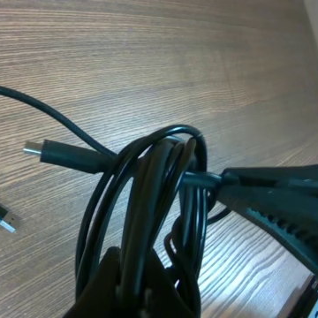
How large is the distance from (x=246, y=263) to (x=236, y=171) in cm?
33.9

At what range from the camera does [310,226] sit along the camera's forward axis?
0.379 ft

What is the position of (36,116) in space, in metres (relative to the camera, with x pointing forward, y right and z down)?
(0.251, -0.111, -0.038)

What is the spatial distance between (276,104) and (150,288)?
0.572 metres

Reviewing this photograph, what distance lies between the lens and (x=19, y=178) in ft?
0.764

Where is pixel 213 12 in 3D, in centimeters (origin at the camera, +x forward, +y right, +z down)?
(47.7, 8.8, -23.9)

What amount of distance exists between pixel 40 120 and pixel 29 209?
8.1cm

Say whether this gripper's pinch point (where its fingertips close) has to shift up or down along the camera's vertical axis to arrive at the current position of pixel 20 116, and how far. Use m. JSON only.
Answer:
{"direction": "up", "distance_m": 0.072}

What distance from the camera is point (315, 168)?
0.126m

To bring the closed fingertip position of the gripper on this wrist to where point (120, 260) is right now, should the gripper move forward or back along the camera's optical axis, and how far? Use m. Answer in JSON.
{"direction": "back", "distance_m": 0.017}

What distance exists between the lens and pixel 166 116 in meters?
0.364

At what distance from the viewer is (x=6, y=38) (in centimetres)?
24.3

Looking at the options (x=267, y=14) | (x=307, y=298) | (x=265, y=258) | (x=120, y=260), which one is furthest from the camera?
(x=267, y=14)

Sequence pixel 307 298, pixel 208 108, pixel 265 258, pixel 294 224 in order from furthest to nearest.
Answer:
pixel 307 298, pixel 265 258, pixel 208 108, pixel 294 224

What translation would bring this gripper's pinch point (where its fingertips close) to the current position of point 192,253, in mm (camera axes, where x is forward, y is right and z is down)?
(44, 25, 11)

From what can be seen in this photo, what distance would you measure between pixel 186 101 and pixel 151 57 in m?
0.075

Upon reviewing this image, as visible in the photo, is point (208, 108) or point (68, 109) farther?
point (208, 108)

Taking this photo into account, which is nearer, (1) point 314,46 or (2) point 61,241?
(2) point 61,241

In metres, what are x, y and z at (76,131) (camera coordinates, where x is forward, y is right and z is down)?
(0.268, -0.079, -0.026)

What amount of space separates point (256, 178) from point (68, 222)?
0.183m

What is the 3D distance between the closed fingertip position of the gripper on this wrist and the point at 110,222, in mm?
192

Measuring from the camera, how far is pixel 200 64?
0.429m

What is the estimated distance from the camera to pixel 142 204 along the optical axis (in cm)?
8.4

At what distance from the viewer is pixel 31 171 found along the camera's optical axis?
0.240 m

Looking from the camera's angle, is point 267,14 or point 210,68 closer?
point 210,68

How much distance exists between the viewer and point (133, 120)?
327 mm

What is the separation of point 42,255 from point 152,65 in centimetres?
25.4
